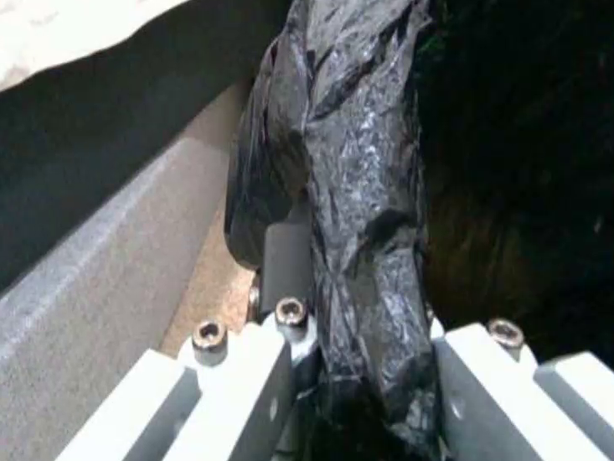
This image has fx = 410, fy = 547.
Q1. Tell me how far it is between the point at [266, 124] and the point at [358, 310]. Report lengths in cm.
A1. 6.1 cm

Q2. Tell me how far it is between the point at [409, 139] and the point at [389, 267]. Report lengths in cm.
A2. 2.3 cm

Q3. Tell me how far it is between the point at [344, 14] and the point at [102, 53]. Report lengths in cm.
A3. 34.0 cm

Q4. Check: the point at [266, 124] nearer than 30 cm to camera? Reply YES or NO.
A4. YES

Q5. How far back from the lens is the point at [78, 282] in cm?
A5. 35.9 cm

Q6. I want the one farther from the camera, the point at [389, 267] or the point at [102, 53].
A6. the point at [102, 53]

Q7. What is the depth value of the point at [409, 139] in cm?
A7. 9.6 cm

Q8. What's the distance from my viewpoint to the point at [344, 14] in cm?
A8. 10.5 cm

